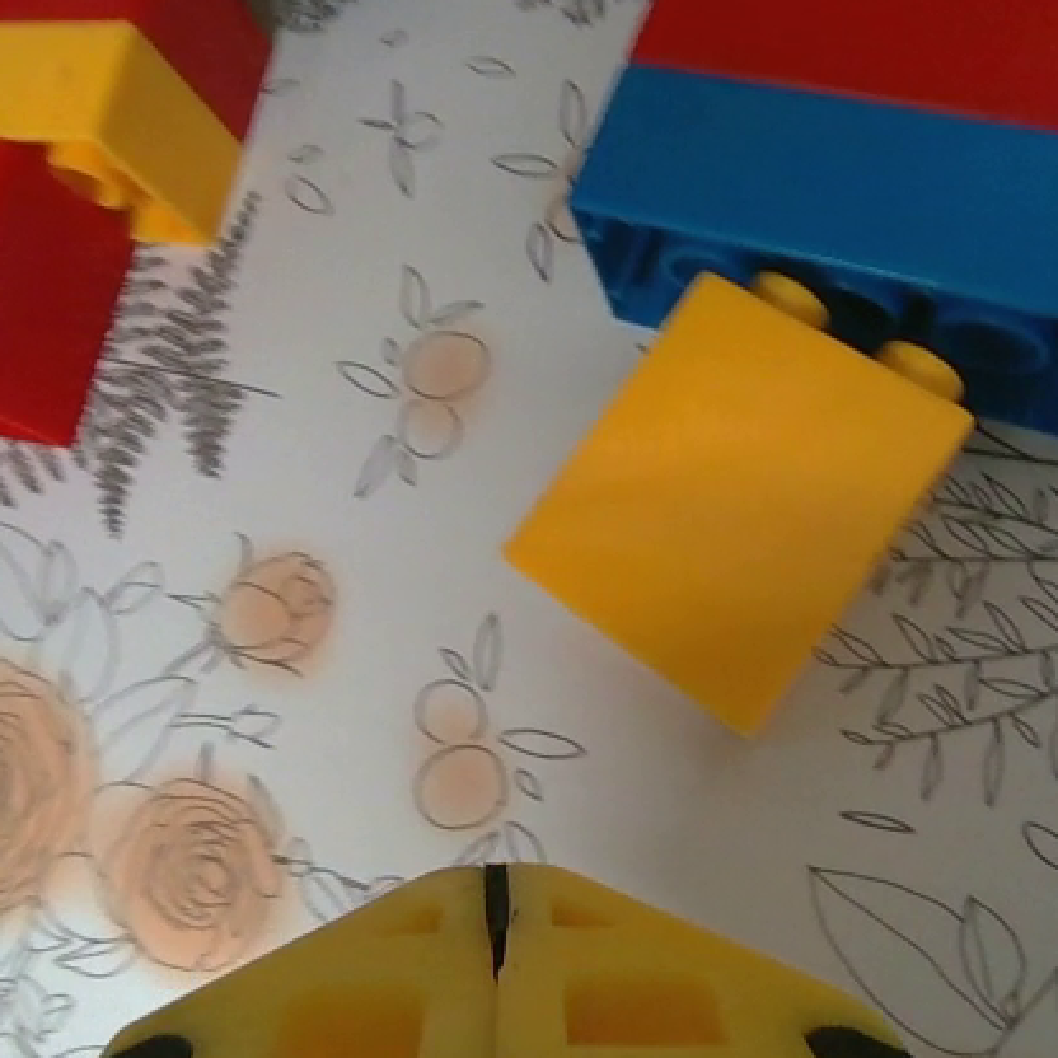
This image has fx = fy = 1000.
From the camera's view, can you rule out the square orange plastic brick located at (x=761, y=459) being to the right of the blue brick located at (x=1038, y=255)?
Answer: yes
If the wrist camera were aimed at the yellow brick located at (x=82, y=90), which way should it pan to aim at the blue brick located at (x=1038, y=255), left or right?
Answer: right
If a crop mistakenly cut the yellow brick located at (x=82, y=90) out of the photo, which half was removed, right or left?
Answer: left
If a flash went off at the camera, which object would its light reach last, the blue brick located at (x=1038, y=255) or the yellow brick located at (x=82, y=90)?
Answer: the yellow brick
